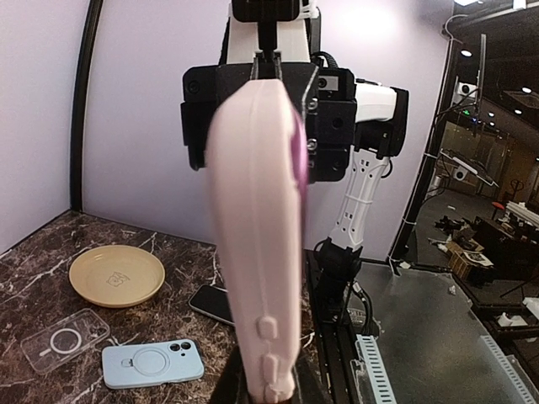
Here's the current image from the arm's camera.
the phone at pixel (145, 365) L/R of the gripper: Left
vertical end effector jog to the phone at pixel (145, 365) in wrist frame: Down 27.2 cm
